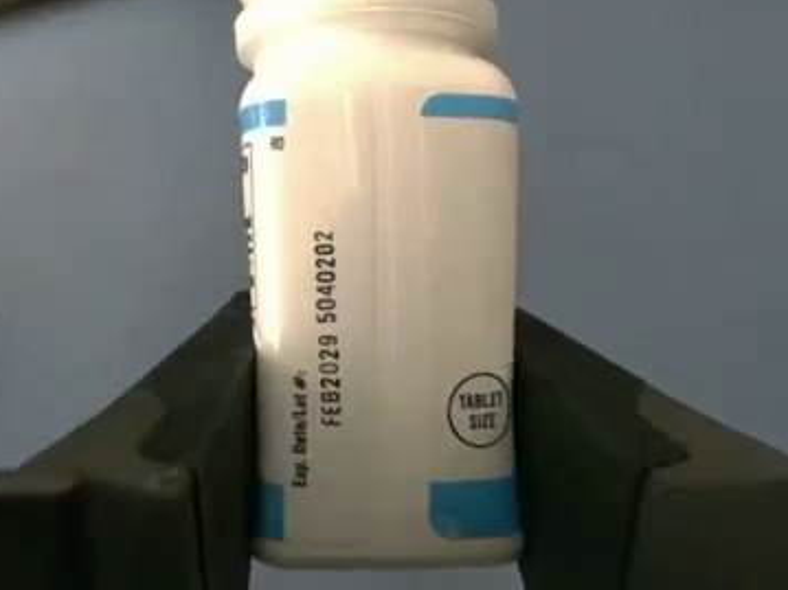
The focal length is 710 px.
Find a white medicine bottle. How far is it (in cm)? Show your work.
Pixel: (378, 218)
Edge pixels: (247, 238), (517, 228)
Apparent size = √((517 − 247)² + (238 − 228)²) = 270 px
Actual size ≈ 3.3 cm
Distance from the camera = focal length × actual size ÷ apparent size = 710 × 3.3 ÷ 270 = 8.7 cm
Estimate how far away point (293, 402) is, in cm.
8.3
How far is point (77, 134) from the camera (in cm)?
44.9
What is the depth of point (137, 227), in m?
0.385
